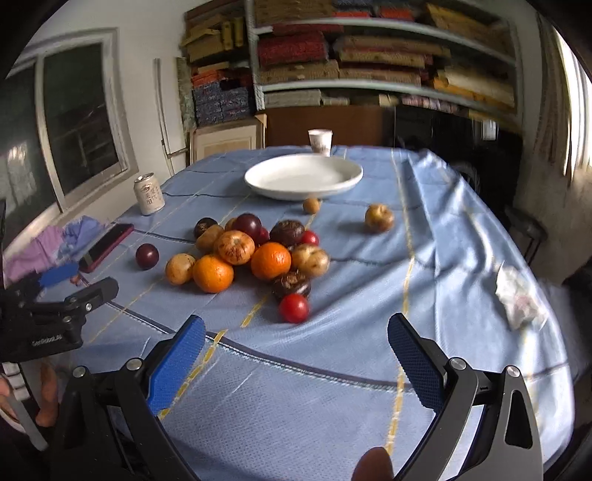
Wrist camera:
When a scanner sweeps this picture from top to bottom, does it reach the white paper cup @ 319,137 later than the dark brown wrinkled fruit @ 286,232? no
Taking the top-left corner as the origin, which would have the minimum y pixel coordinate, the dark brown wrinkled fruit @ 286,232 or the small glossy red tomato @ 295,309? the dark brown wrinkled fruit
